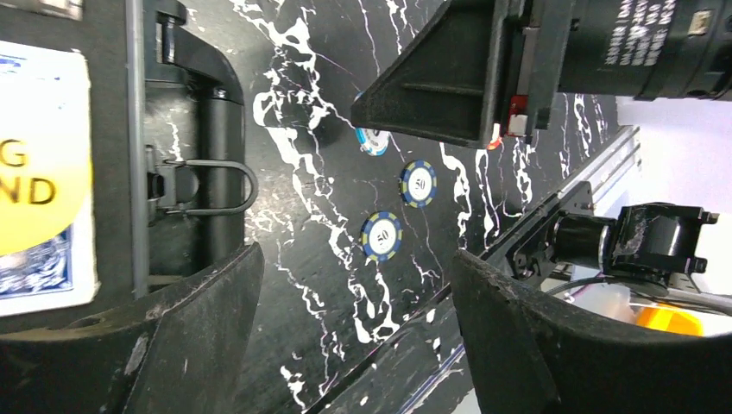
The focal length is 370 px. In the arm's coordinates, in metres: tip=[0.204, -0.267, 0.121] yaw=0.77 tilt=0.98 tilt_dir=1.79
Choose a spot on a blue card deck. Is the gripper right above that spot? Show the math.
Blue card deck: at (42, 172)
Where the gripper would land: (250, 226)
Offset right in the picture ~ -0.095 m
Offset up in the picture ~ 0.032 m
Picture right, in the arm's axes = (cos(yaw), sin(yaw)) = (cos(0.77), sin(0.77)) = (0.718, 0.696)
Picture up, in the arm's axes = (-sin(yaw), cos(yaw)) = (-0.696, 0.718)
Move = offset right * picture right + offset up * picture up = -0.095 * (0.718, 0.696) + 0.032 * (-0.696, 0.718) = (-0.090, -0.043) m
New position = tip + move = (0.204, -0.267) + (-0.090, -0.043) = (0.114, -0.310) m
Distance to move = sqrt((-0.090)**2 + (-0.043)**2) = 0.100 m
Lined up (within 0.02 m)? 0.100 >= 0.02, so no
